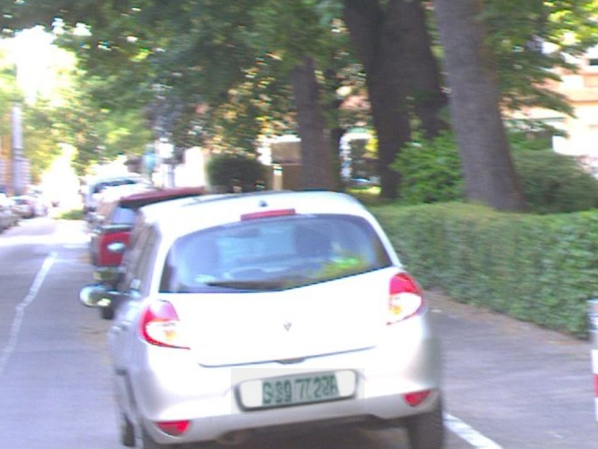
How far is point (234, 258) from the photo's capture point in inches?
631

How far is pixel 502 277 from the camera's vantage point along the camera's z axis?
30.6m

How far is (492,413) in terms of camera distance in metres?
18.3

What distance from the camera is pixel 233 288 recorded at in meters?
15.9

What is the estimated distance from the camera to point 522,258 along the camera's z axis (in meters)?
29.3

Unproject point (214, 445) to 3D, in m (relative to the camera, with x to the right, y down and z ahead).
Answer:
(-0.46, 1.20, 16.24)

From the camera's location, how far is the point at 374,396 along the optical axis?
51.2 ft

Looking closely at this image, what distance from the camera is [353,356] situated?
51.5ft

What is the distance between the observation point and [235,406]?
1563cm

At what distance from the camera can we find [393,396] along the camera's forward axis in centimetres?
1567
